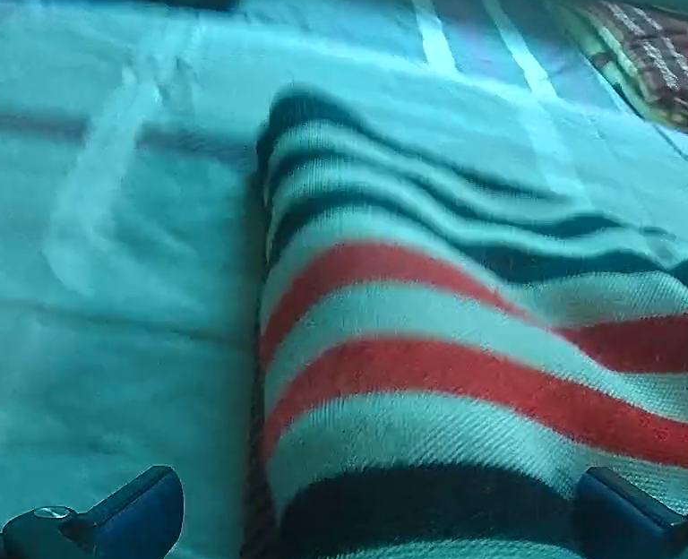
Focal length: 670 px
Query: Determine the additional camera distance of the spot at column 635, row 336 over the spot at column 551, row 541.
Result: 2.7 inches.
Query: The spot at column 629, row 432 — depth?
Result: 6.3 inches.
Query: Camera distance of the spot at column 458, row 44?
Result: 52.0 inches.
